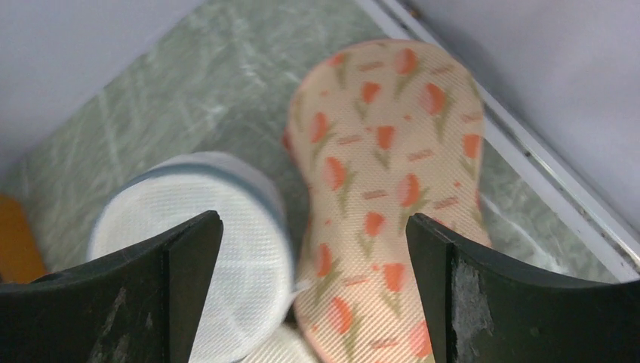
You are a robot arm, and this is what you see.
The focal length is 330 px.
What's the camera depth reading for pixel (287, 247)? 24.2 centimetres
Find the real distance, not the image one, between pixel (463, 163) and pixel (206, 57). 33.0 centimetres
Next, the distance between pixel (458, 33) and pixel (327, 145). 19.2 centimetres
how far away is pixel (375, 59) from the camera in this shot 31.1 centimetres
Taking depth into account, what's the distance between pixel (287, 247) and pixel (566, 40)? 25.1 centimetres
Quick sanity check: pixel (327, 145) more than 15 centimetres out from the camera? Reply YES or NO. YES
